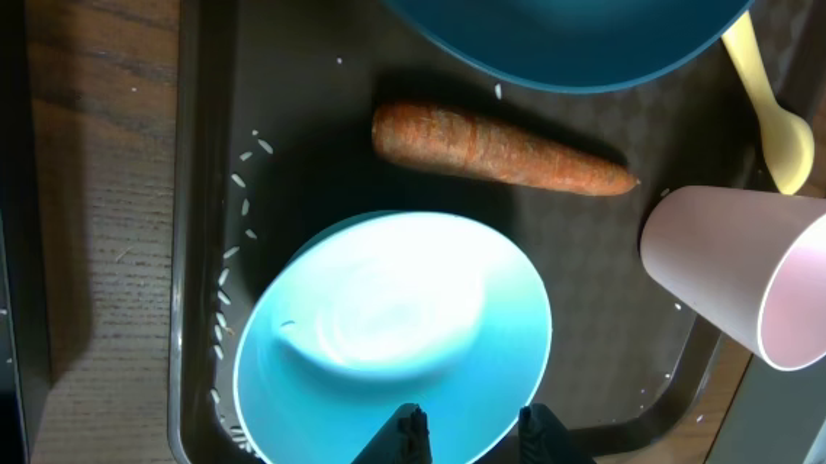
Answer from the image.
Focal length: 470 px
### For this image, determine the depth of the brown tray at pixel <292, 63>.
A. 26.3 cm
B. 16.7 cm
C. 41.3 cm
B. 16.7 cm

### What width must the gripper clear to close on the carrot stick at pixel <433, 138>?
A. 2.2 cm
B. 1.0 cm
A. 2.2 cm

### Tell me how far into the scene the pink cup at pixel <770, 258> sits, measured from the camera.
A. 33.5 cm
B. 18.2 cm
B. 18.2 cm

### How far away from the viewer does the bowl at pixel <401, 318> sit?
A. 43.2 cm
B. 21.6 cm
B. 21.6 cm

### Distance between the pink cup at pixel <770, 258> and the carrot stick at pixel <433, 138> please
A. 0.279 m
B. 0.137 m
B. 0.137 m

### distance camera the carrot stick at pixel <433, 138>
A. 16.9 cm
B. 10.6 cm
A. 16.9 cm

